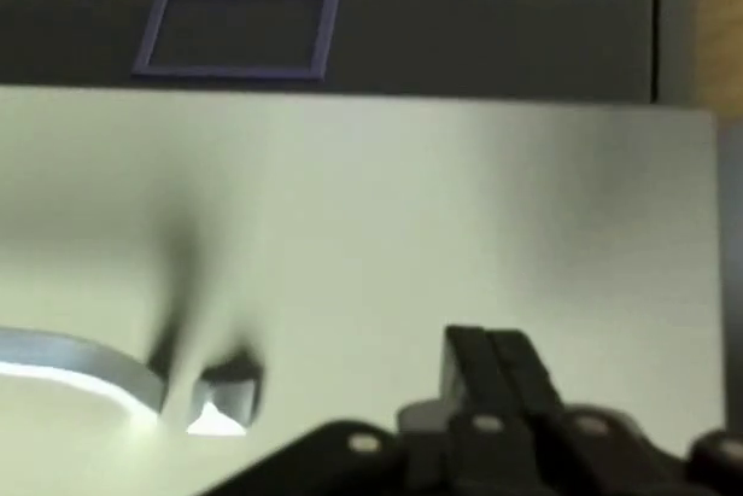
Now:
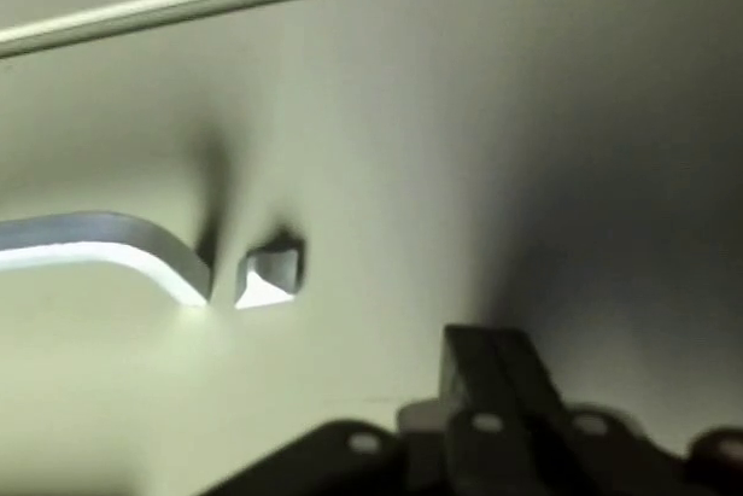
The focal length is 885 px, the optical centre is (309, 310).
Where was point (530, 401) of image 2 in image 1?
on the gripper
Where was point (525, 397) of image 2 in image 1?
on the gripper
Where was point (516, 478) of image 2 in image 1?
on the gripper
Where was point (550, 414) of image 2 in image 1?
on the gripper
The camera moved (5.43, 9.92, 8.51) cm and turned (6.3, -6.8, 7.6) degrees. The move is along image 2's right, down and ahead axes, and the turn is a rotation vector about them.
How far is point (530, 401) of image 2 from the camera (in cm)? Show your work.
Match in image 1: it moves with the camera, so can't triangulate
Estimated depth ≈ 14.3 cm
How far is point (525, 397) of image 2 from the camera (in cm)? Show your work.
Match in image 1: it moves with the camera, so can't triangulate
Estimated depth ≈ 14.4 cm
